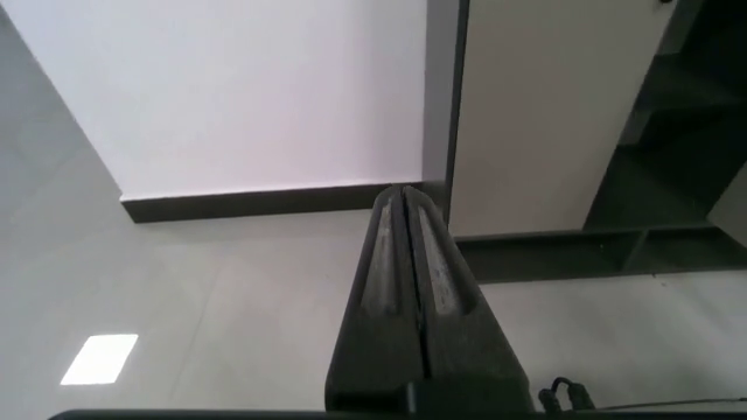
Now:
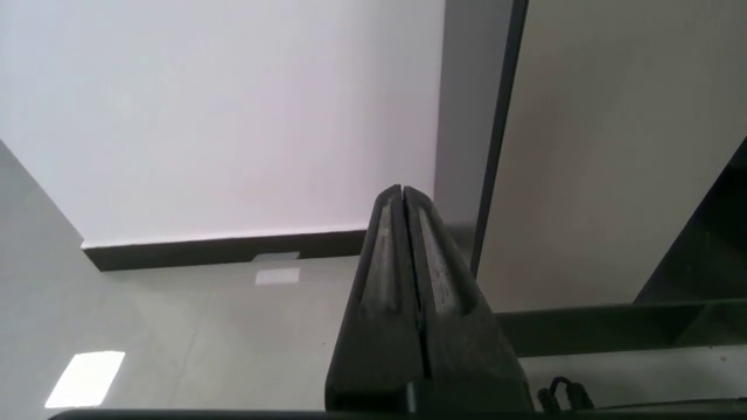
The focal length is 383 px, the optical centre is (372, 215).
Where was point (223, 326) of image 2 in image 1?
[243, 263]
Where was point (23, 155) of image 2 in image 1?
[81, 115]
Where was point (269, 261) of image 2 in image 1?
[281, 214]
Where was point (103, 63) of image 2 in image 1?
[152, 34]
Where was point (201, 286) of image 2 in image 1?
[223, 233]
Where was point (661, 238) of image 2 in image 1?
[596, 167]
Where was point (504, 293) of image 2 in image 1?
[475, 217]
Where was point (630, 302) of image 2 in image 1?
[581, 228]
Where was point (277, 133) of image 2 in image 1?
[291, 96]
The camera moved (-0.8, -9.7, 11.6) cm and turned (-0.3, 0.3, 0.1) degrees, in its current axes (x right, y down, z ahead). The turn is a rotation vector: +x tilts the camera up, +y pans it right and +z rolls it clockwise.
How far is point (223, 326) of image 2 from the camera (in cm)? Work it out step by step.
Match in image 1: (243, 263)
Lens distortion: small
Without the rotation = (243, 263) rotated by (0.3, -0.3, -0.1) degrees = (241, 261)
Disparity in y = 261 - 326 = -65 px
Pixels from centre = 261 - 215 = 46 px
Depth = (focal length · move down - pixels from centre · move ahead) / disparity = (383 · (-9.7) - 46 · 11.6) / (-65) = (-3715.1 - 533.6) / (-65) = -4248.7 / (-65) = 65.4 cm
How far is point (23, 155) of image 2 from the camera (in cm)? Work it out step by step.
Match in image 1: (81, 115)
Lens distortion: small
Without the rotation = (81, 115) rotated by (0.3, -0.3, -0.1) degrees = (77, 113)
Disparity in x = 77 - 23 = 54 px
Pixels from centre = 77 - 372 = -295 px
Depth = (focal length · move right - pixels from centre · move ahead) / disparity = (383 · (-0.8) - (-295) · 11.6) / 54 = (-306.4 - (-3422)) / 54 = 3115.6 / 54 = 57.7 cm
